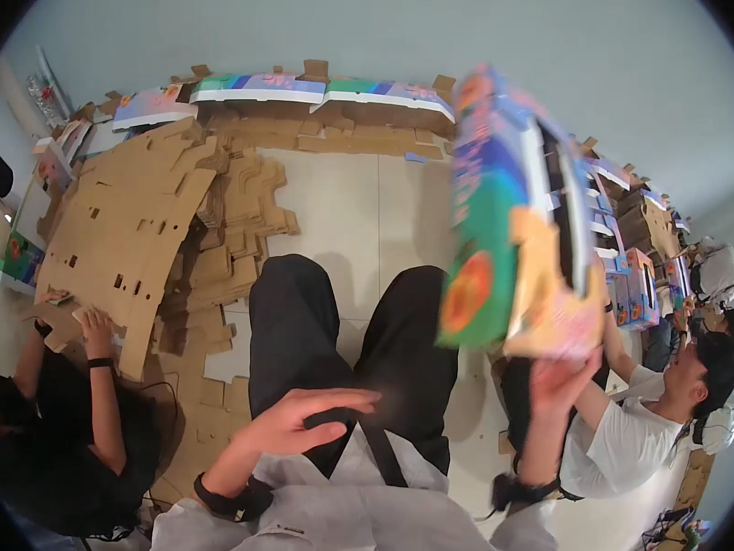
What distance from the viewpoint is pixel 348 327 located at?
80.4 cm

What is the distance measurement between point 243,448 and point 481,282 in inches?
12.04

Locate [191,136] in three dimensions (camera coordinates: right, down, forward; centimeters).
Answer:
(-57.5, -45.5, 70.7)

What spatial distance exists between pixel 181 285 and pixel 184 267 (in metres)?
0.055

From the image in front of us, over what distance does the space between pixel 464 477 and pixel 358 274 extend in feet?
2.319

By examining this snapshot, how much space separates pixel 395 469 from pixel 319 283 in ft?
1.043

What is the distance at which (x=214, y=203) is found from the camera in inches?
28.24

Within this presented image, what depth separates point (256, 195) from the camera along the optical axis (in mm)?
828

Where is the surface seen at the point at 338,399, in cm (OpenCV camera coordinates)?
(-2.8, 12.4, 26.0)

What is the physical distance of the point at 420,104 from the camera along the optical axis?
0.792 meters

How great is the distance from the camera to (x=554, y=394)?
1.013 feet

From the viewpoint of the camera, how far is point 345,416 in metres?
0.400

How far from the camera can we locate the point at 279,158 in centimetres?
94.0

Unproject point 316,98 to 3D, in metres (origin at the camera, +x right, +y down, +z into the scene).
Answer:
(-0.165, -0.575, 0.774)

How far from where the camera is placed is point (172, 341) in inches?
27.11

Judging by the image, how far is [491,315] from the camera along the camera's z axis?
223mm
